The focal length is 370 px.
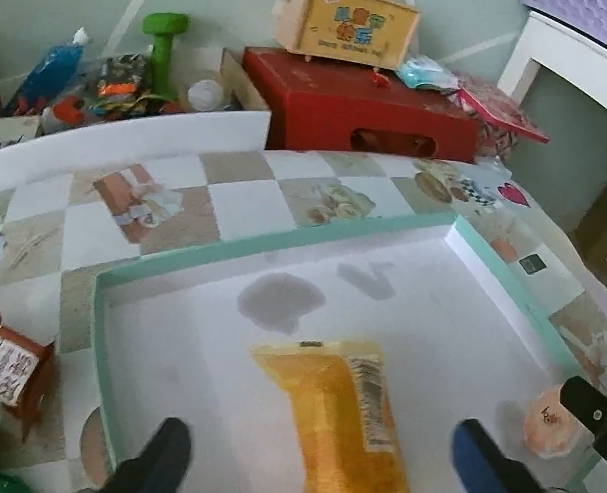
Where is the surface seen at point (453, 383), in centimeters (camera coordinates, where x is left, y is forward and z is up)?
(-9.7, 21.2, -8.5)

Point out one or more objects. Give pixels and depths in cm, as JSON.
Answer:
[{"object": "tray", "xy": [297, 239], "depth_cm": 25.2}]

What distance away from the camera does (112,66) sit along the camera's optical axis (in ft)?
1.478

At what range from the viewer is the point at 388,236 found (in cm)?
28.8

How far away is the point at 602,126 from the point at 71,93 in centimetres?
150.8

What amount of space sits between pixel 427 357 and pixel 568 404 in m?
0.099

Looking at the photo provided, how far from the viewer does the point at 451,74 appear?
22.42 inches

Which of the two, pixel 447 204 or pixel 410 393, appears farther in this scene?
pixel 447 204

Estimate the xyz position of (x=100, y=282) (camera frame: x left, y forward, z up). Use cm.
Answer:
(11.7, 19.1, -1.5)

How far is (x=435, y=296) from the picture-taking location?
10.52 inches

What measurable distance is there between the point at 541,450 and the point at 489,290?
14.3 cm

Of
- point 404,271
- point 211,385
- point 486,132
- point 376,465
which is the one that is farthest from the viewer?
point 486,132

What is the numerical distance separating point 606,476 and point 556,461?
0.212 ft

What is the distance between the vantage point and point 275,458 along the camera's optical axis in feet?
0.530

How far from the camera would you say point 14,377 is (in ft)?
0.463

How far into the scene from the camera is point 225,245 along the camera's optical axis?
0.751 ft

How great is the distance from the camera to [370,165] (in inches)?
15.19

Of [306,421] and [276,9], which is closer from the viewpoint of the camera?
[306,421]
